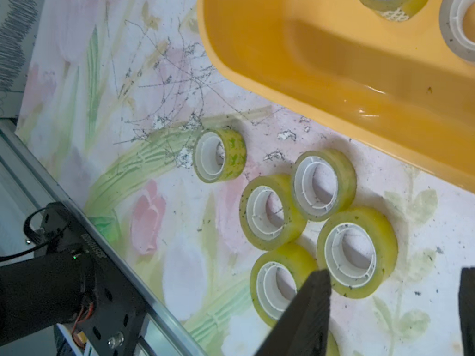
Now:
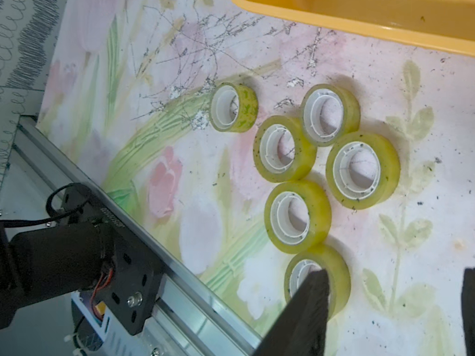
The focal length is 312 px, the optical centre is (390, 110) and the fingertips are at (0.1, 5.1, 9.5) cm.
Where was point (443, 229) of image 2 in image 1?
[442, 326]
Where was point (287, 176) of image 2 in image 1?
[275, 245]
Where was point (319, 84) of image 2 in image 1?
[312, 146]
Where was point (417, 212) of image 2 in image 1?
[414, 302]
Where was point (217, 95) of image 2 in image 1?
[202, 140]
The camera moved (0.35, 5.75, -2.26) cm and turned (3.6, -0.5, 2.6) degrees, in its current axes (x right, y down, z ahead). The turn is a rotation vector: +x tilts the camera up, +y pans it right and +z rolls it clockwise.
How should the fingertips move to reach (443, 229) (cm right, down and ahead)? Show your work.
Match in image 1: (442, 326)
Lens distortion: small
Without the rotation = (442, 326) rotated by (-3.6, 0.5, -2.6) degrees = (458, 354)
Shift in y = 354 - 229 = 125 px
Pixels from centre = 354 - 110 = 244 px
Depth = (focal length * move down - pixels from centre * move ahead) / shift = (312 * 5.75 - 244 * (-2.26)) / 125 = (1794 - (-551.44)) / 125 = 2345.44 / 125 = 18.8 cm
Right of the camera ≈ 3.2 cm
Down from the camera ≈ 6.6 cm
Offset = (right, down, depth) - fingertips = (3.2, 6.6, 18.8) - (0.1, 5.1, 9.5) = (3.1, 1.5, 9.3) cm
Would closing now pinch that exact spot? no
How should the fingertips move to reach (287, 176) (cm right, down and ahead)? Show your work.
Match in image 1: (275, 245)
Lens distortion: small
Without the rotation = (275, 245) rotated by (-3.6, 0.5, -2.6) degrees = (281, 274)
Shift in y = 274 - 176 = 98 px
Pixels from centre = 274 - 110 = 164 px
Depth = (focal length * move down - pixels from centre * move ahead) / shift = (312 * 5.75 - 164 * (-2.26)) / 98 = (1794 - (-370.64)) / 98 = 2164.64 / 98 = 22.1 cm
Right of the camera ≈ -7.3 cm
Down from the camera ≈ 4.3 cm
Offset = (right, down, depth) - fingertips = (-7.3, 4.3, 22.1) - (0.1, 5.1, 9.5) = (-7.4, -0.8, 12.6) cm
Would closing now pinch that exact spot? no
